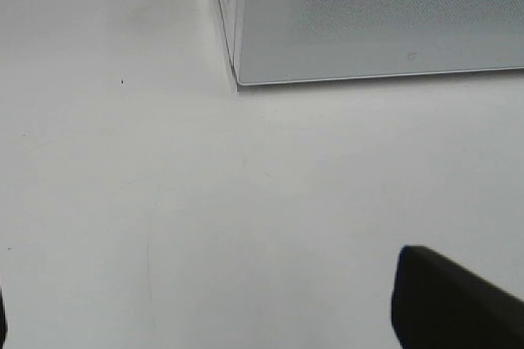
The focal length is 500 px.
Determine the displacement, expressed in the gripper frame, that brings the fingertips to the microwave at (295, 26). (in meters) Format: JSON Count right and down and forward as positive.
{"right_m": 0.099, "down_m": -0.052, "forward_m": 0.410}
